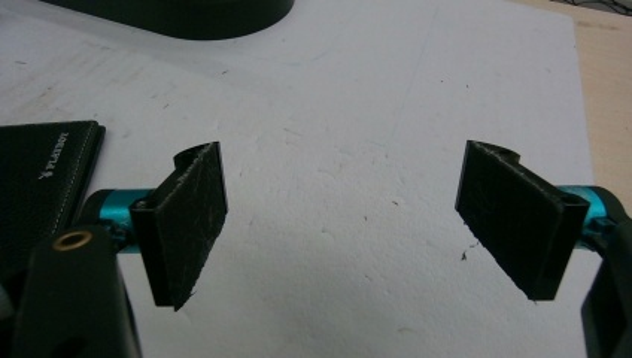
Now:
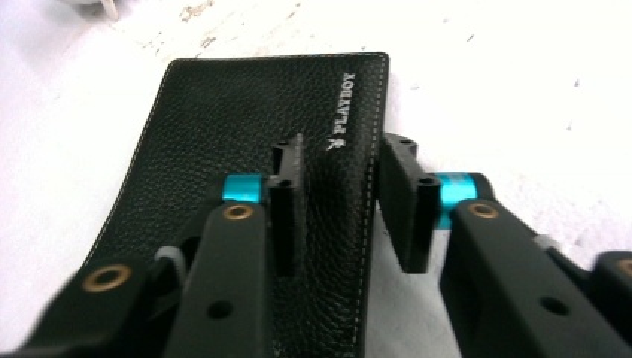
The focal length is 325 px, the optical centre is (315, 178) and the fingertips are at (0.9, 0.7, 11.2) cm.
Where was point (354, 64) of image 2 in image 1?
[70, 128]
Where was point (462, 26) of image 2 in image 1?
[162, 99]
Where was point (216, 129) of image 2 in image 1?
out of view
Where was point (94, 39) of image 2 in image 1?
out of view
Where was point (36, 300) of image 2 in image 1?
out of view
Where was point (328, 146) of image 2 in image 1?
[39, 177]
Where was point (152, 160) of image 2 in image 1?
out of view
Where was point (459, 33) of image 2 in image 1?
[160, 104]
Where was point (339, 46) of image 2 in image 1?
[77, 114]
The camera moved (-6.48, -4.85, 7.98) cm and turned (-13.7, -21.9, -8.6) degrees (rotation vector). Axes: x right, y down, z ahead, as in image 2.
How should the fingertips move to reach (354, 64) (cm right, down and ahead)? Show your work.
In image 1: (70, 128)
Lens distortion: small
Without the rotation = (70, 128) rotated by (13.7, 21.9, 8.6) degrees = (231, 36)
Shift in x = 231 − 354 = -123 px
Pixels from centre = 231 − 315 = -84 px
Depth = (focal length × move right − pixels from centre × move ahead) ÷ shift = (325 × (-6.48) − (-84) × 7.98) ÷ (-123) = (-2106 − (-670.32)) ÷ (-123) = -1435.68 ÷ (-123) = 11.7 cm
Right of the camera = (x − centre x) × depth ÷ focal length = (354 − 315) × 11.7 ÷ 325 = 1.4 cm
Down from the camera = (y − centre y) × depth ÷ focal length = (64 − 178) × 11.7 ÷ 325 = -4.1 cm
From the fingertips = (right, down, depth) − fingertips = (1.4, -4.1, 11.7) − (0.9, 0.7, 11.2) = (0.5, -4.8, 0.5) cm
Between the fingers? no
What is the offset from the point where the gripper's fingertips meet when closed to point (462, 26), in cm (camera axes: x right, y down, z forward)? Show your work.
In image 1: (162, 99)
Lens distortion: small
Without the rotation = (162, 99) rotated by (13.7, 21.9, 8.6) degrees = (308, 8)
Shift in x = 308 − 462 = -154 px
Pixels from centre = 308 − 315 = -7 px
Depth = (focal length × move right − pixels from centre × move ahead) ÷ shift = (325 × (-6.48) − (-7) × 7.98) ÷ (-154) = (-2106 − (-55.86)) ÷ (-154) = -2050.14 ÷ (-154) = 13.3 cm
Right of the camera = (x − centre x) × depth ÷ focal length = (462 − 315) × 13.3 ÷ 325 = 6.0 cm
Down from the camera = (y − centre y) × depth ÷ focal length = (26 − 178) × 13.3 ÷ 325 = -6.2 cm
From the fingertips = (right, down, depth) − fingertips = (6.0, -6.2, 13.3) − (0.9, 0.7, 11.2) = (5.1, -6.9, 2.1) cm
Between the fingers? no
